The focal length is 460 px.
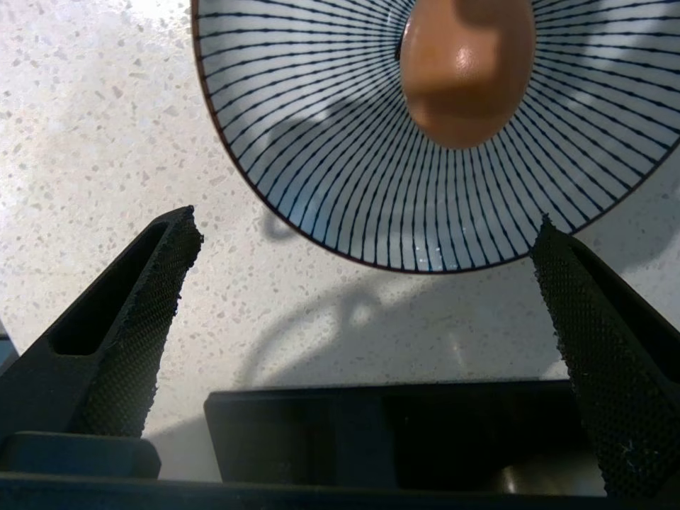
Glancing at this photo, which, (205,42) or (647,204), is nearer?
(205,42)

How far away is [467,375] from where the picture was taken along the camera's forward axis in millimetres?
288

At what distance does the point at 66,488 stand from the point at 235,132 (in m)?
0.138

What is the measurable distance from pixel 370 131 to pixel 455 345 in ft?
0.474

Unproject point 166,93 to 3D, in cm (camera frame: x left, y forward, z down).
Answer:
(7.1, 18.5, -6.6)

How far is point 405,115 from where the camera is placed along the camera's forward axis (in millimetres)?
186

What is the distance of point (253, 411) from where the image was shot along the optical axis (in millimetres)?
286

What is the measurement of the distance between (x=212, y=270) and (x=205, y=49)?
0.380 ft

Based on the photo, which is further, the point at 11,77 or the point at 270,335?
the point at 270,335

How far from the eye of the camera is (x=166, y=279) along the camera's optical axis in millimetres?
107

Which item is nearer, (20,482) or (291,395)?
(20,482)

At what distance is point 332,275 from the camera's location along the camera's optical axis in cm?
24.0

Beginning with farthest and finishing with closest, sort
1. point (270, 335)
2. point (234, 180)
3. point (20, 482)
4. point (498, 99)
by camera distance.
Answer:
point (270, 335), point (234, 180), point (498, 99), point (20, 482)

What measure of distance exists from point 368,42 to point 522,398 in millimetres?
236

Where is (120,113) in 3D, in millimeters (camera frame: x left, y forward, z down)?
(92, 188, -59)

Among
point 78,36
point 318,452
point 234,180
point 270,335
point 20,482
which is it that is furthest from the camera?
point 318,452

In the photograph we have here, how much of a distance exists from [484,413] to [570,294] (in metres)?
0.219

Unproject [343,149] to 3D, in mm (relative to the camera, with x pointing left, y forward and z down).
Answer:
(-2, 192, -44)

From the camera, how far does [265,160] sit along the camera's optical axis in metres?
0.180

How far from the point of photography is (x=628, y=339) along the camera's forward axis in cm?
8.6

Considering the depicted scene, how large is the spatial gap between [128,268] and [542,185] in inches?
6.78

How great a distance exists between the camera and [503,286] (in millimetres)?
249

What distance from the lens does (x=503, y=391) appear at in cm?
29.1
